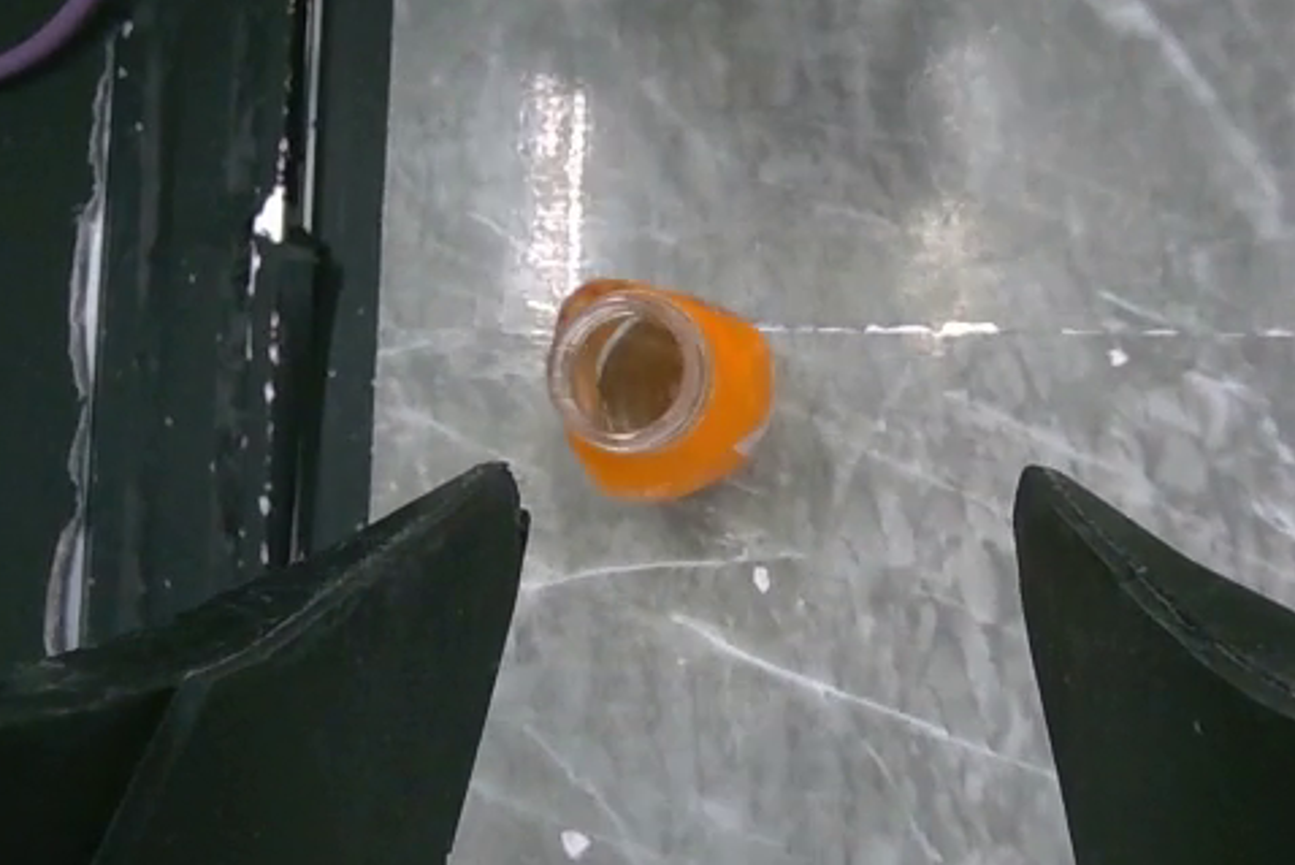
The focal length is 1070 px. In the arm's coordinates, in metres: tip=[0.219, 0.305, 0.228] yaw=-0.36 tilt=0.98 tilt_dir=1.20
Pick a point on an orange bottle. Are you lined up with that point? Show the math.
Orange bottle: at (662, 380)
Going straight down, the gripper lands at: (781, 483)
Gap right in the picture ≈ -0.029 m
Gap up in the picture ≈ 0.026 m
Picture right, in the arm's axes = (cos(yaw), sin(yaw)) = (cos(-0.36), sin(-0.36)) = (0.936, -0.352)
Picture up, in the arm's axes = (-sin(yaw), cos(yaw)) = (0.352, 0.936)
Move = gap right × picture right + gap up × picture up = -0.029 × (0.936, -0.352) + 0.026 × (0.352, 0.936) = (-0.018, 0.035) m
Target = tip + move = (0.219, 0.305) + (-0.018, 0.035) = (0.201, 0.340) m
Distance to move = √((-0.018)² + 0.035²) = 0.039 m
Lined up (within 0.02 m)? 0.039 ≥ 0.02, so no
